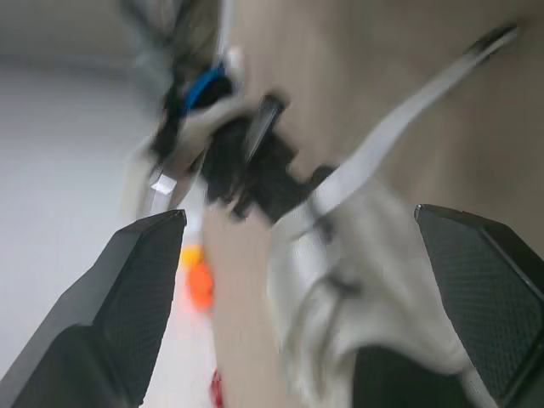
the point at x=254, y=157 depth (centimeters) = 20.8
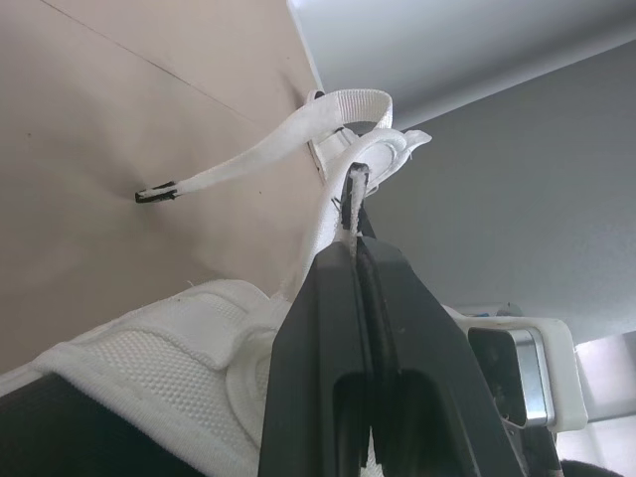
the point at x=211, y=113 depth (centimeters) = 28.1
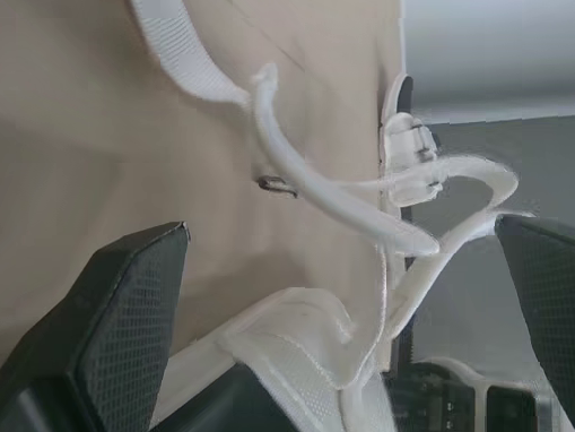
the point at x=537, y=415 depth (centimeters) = 23.4
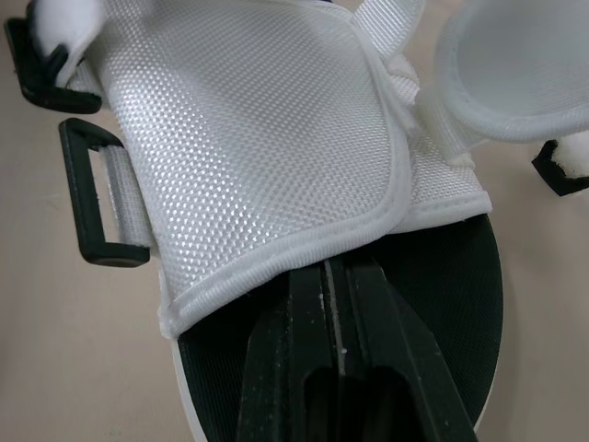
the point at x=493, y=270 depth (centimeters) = 11.9
